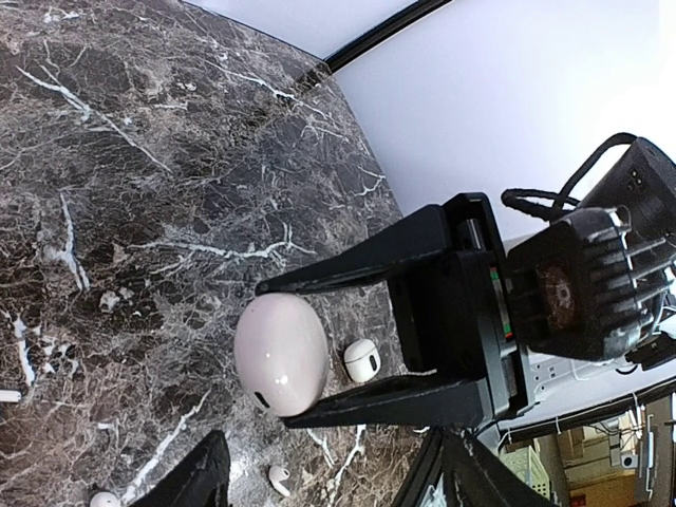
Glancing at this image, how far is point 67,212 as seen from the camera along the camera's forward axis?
0.20 metres

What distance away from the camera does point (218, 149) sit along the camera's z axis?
13.90 inches

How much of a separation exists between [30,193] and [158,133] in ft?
0.46

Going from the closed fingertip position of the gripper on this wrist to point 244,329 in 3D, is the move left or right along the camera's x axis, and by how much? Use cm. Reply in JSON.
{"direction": "left", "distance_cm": 3.2}

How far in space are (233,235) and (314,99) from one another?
0.37 metres

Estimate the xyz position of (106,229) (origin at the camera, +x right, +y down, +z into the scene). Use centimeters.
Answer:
(-15.9, -1.8, 22.6)

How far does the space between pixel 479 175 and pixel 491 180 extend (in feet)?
0.09

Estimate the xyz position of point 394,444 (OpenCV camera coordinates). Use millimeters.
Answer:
(82, 238, 409)

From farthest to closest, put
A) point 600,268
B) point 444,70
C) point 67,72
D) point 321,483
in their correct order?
1. point 444,70
2. point 321,483
3. point 67,72
4. point 600,268

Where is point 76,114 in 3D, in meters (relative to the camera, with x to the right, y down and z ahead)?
(-0.202, -0.112, 0.226)

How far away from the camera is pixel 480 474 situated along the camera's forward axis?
65 millimetres

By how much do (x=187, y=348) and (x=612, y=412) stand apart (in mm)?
893

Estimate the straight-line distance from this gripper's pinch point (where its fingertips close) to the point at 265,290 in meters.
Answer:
0.07

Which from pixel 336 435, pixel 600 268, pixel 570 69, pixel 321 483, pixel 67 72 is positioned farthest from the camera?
pixel 570 69

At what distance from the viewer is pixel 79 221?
8.25 inches

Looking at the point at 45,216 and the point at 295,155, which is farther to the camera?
the point at 295,155

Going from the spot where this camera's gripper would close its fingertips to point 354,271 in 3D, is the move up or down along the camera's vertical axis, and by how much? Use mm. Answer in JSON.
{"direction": "up", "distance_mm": 48}

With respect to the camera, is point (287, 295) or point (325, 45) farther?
point (325, 45)

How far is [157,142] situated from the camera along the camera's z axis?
290 mm

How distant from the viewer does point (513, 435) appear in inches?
29.43

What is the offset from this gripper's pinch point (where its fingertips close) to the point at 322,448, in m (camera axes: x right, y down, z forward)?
(-0.009, 0.131, 0.222)

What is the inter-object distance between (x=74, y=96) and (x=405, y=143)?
26.56 inches

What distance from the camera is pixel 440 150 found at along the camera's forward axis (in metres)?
0.74

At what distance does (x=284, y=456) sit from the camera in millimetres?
276

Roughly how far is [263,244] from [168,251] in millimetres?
112

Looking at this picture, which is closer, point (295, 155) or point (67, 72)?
point (67, 72)

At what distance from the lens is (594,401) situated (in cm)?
65.2
